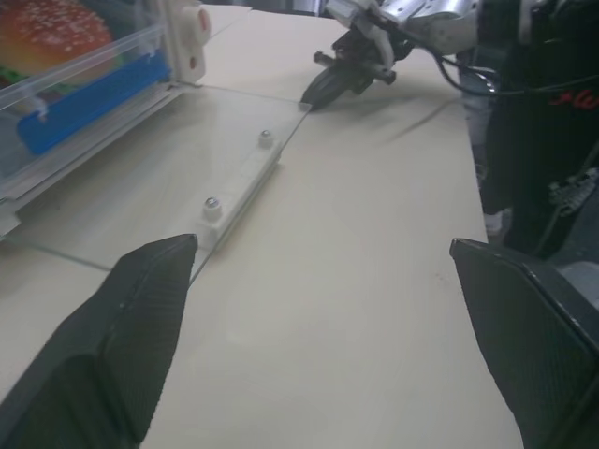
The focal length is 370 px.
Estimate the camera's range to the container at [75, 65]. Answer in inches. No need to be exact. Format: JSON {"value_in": 10}
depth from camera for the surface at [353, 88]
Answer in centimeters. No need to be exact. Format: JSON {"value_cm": 41}
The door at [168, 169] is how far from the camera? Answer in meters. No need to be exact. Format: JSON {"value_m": 0.31}
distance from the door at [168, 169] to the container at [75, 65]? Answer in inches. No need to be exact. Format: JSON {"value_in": 4}
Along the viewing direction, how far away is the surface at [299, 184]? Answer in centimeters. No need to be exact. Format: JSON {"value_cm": 30}
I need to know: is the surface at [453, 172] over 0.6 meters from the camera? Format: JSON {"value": false}
